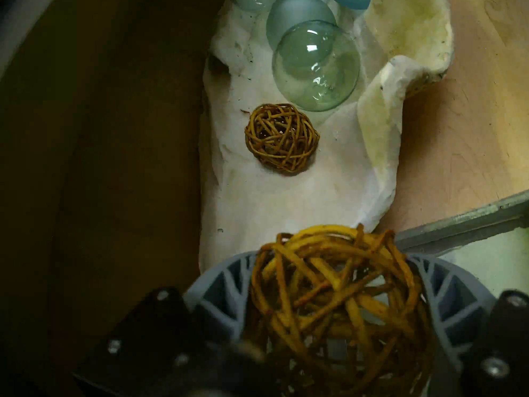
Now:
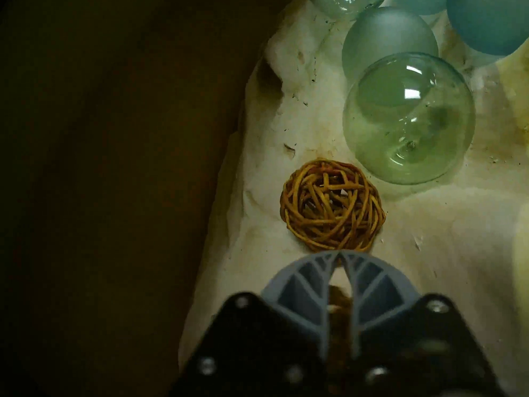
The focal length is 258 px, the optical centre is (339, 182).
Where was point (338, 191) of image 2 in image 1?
[279, 119]
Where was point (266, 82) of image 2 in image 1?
[216, 70]
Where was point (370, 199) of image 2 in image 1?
[302, 121]
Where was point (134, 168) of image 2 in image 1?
[135, 154]
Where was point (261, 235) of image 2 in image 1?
[239, 171]
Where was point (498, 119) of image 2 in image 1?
[374, 50]
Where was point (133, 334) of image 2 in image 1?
[161, 275]
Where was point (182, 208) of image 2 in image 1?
[178, 176]
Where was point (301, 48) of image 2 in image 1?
[237, 40]
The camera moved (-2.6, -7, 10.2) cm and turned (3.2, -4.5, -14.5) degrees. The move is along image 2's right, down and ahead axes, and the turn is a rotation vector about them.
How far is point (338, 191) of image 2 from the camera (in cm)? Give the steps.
In image 1: (279, 119)
Lens distortion: small
Without the rotation = (279, 119) rotated by (-3.2, 4.5, 14.5) degrees = (316, 125)
Shift in y = 125 - 191 = -66 px
Pixels from centre = 125 - 182 = -57 px
Depth = (focal length * move down - pixels from centre * move ahead) / shift = (258 * (-7) - (-57) * 10.2) / (-66) = (-1806 - (-581.4)) / (-66) = -1224.6 / (-66) = 18.6 cm
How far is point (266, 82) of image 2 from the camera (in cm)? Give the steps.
In image 1: (216, 70)
Lens distortion: too large to triangulate
Depth by eye: about 28.3 cm
